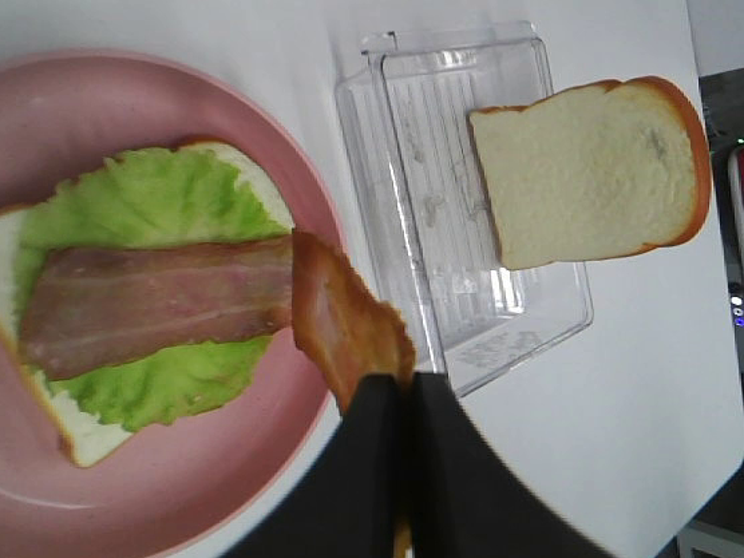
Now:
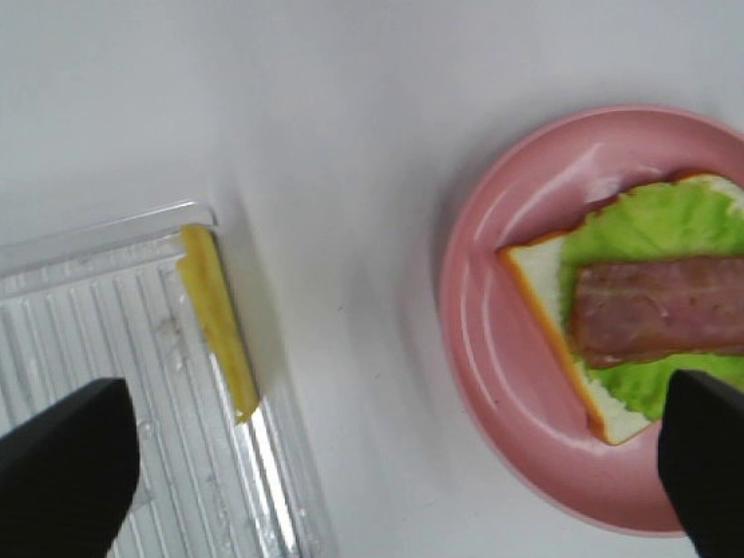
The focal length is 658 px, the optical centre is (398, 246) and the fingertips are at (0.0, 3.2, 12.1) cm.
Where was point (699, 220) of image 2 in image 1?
[202, 192]
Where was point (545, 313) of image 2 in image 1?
out of view
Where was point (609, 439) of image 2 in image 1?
[79, 461]
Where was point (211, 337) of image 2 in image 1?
out of view
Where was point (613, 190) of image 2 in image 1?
[105, 153]
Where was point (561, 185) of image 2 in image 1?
[30, 141]
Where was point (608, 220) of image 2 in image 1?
[88, 189]
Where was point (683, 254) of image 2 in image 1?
[182, 232]
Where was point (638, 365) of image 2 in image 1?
[119, 367]
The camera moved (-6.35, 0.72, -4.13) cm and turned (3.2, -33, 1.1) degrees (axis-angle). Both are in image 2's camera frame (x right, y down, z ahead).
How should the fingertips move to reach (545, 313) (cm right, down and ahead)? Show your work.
In image 1: out of view, so can't triangulate
Depth by eye ~ 32.2 cm
Right of the camera = (x - centre x) * depth / focal length = (545 - 398) * 32.2 / 658 = 7.2 cm
Down from the camera = (y - centre y) * depth / focal length = (313 - 246) * 32.2 / 658 = 3.3 cm
From the fingertips = (right, down, depth) - fingertips = (7.2, 3.3, 32.2) - (0.0, 3.2, 12.1) = (7.2, 0.1, 20.1) cm
Between the fingers? no
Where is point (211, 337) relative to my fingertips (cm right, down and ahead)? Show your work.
In image 1: out of view, so can't triangulate
Depth by eye ~ 25.9 cm
Right of the camera = (x - centre x) * depth / focal length = (211 - 398) * 25.9 / 658 = -7.4 cm
Down from the camera = (y - centre y) * depth / focal length = (337 - 246) * 25.9 / 658 = 3.6 cm
From the fingertips = (right, down, depth) - fingertips = (-7.4, 3.6, 25.9) - (0.0, 3.2, 12.1) = (-7.4, 0.4, 13.8) cm
Between the fingers? no
